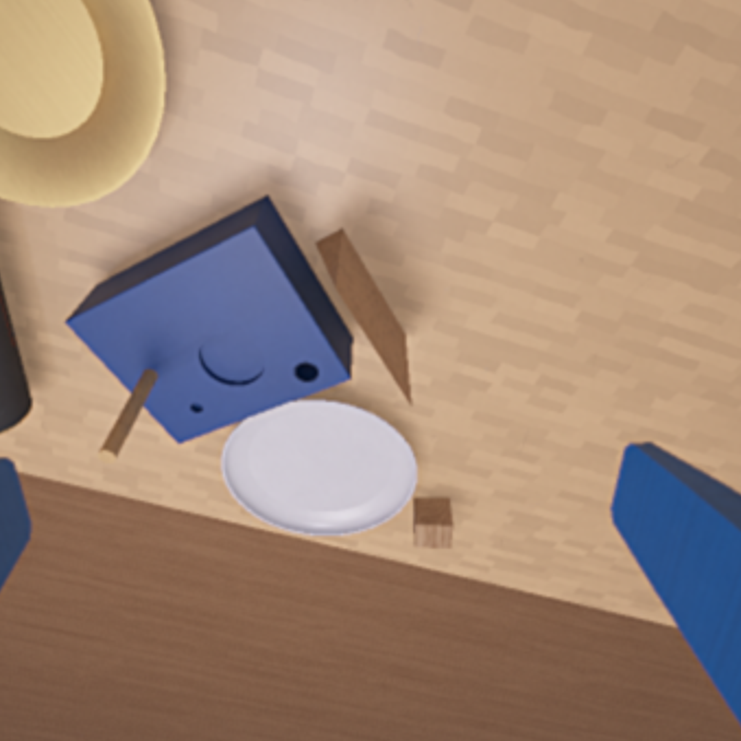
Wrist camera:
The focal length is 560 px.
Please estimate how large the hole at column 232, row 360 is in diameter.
approx. 37 mm
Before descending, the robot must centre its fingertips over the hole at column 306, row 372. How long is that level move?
approx. 117 mm
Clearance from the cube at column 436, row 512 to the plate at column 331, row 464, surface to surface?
approx. 9 mm
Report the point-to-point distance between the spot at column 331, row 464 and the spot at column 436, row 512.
approx. 89 mm
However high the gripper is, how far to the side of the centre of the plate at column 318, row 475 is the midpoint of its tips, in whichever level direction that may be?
approx. 234 mm
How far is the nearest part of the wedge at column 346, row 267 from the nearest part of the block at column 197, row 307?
approx. 9 mm
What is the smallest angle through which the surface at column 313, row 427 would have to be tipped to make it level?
approx. 0 degrees
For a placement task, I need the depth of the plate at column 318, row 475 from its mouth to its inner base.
approx. 10 mm
